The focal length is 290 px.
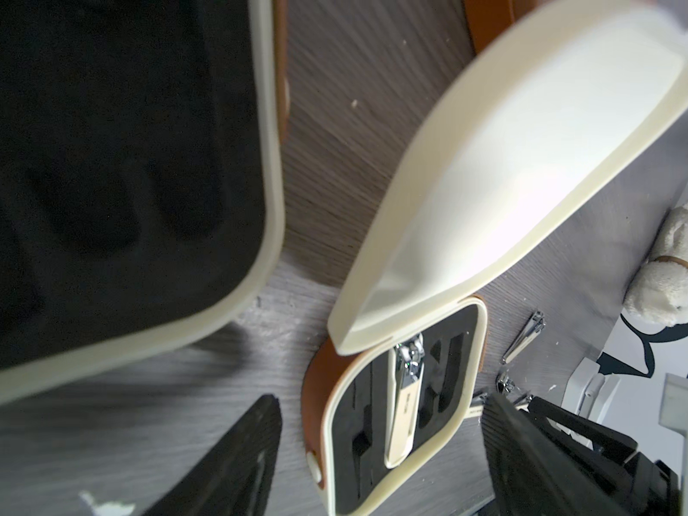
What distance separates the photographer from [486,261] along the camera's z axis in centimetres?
12.4

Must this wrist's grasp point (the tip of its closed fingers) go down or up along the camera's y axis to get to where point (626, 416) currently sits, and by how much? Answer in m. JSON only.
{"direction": "down", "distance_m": 0.271}

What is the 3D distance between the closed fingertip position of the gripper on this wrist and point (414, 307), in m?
0.037

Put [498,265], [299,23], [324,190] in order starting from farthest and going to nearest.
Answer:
[498,265], [324,190], [299,23]

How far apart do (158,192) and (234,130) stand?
0.82 inches

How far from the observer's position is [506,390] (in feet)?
0.875

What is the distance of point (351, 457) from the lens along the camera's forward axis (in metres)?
0.133

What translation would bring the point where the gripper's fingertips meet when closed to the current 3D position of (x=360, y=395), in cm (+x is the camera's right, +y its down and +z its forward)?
(-0.3, 0.5, 2.4)

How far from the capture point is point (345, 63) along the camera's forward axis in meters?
0.088

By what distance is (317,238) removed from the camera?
10.5 cm

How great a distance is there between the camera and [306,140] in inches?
3.56

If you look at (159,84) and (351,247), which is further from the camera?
(351,247)

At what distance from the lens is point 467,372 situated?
0.171 meters

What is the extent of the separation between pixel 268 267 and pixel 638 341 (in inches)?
33.57

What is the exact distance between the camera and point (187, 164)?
0.070 meters

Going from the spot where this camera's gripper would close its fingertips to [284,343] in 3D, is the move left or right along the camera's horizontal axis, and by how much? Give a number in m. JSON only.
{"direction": "left", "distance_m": 0.032}

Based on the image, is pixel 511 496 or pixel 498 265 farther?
pixel 498 265

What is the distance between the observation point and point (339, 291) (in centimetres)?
11.8

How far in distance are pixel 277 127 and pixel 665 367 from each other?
2.841ft

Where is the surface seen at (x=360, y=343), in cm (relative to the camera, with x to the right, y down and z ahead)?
(0.6, 2.6, 9.6)

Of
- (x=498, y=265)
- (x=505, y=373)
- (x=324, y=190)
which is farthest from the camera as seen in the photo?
(x=505, y=373)

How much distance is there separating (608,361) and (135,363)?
2.825 feet

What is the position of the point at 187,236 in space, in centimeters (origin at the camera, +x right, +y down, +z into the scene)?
(-3.6, -0.5, 7.1)

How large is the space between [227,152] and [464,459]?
12.95 inches

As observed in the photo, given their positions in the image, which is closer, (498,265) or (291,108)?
(291,108)

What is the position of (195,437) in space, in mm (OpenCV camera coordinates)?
(-50, 57, 106)
